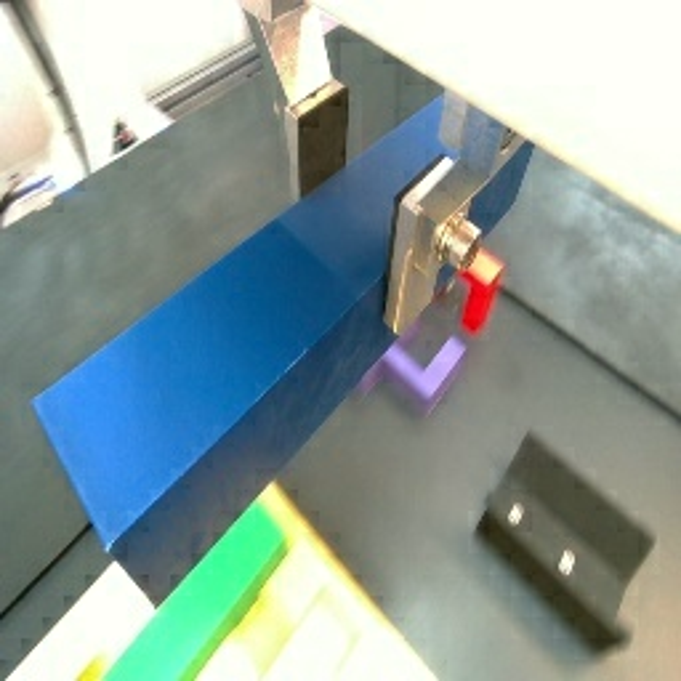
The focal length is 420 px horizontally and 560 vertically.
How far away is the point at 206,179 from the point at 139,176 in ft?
0.225

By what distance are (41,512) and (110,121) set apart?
1.140 feet

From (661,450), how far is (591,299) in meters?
0.142

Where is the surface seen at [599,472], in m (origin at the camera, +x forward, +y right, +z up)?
(0.424, 0.275, -0.099)

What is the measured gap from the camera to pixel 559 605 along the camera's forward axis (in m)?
0.349

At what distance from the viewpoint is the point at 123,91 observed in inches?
20.00

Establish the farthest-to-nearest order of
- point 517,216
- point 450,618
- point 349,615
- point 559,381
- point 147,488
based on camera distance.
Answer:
point 517,216, point 559,381, point 450,618, point 349,615, point 147,488

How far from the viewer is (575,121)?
61 mm

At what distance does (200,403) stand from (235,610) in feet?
0.758

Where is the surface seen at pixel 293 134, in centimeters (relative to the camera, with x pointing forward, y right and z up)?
(14.3, -1.3, 5.4)

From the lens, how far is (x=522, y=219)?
21.04 inches

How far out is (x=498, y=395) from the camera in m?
0.471

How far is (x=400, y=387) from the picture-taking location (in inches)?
18.60

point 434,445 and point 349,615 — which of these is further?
point 434,445

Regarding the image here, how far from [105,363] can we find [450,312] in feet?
1.535

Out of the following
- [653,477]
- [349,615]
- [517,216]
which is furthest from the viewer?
[517,216]

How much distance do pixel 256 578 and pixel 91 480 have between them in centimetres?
22.9

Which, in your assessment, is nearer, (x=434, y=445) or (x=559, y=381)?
(x=434, y=445)

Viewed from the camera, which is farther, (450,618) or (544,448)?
(544,448)

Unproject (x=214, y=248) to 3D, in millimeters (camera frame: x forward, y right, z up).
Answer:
(465, -132, 79)

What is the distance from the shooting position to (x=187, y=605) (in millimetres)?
290

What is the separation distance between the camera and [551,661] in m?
0.344

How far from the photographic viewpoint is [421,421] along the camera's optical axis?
45.5 cm
